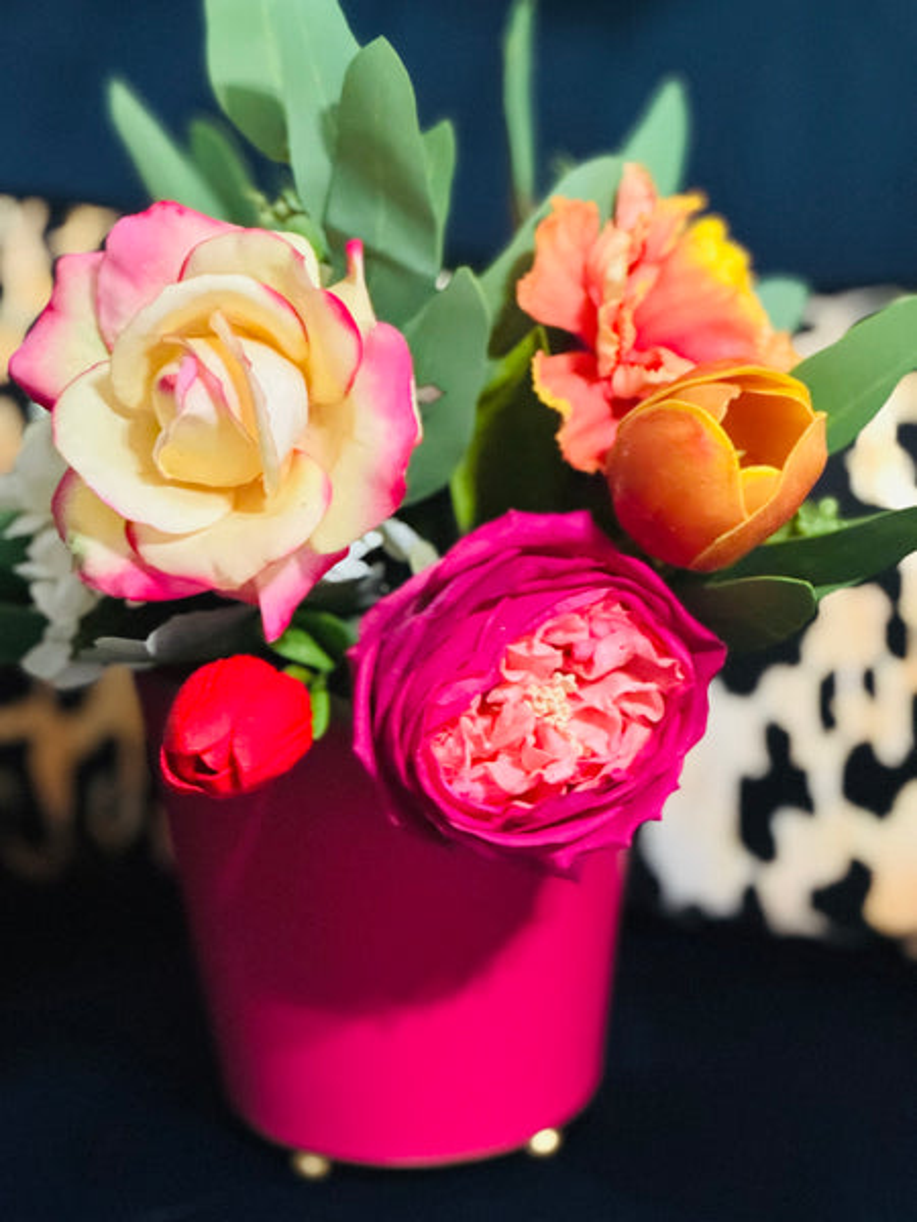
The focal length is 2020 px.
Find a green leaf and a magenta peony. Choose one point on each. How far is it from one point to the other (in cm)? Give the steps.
Green leaf: pixel (386, 184), depth ≈ 56.4 cm
Magenta peony: pixel (530, 691), depth ≈ 53.3 cm
Gap in the image plane ≈ 14.6 cm
Depth gap = 56.4 − 53.3 = 3.1 cm
Total distance = √(gap in the image plane² + depth gap²) = √(14.6² + 3.1²) = 14.9 cm
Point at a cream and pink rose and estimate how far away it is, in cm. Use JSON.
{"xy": [219, 410], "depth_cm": 50.7}
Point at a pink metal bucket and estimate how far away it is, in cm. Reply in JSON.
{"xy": [392, 972], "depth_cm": 61.1}
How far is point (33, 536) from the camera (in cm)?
60.4
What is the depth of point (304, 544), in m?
0.52
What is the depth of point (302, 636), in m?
0.57
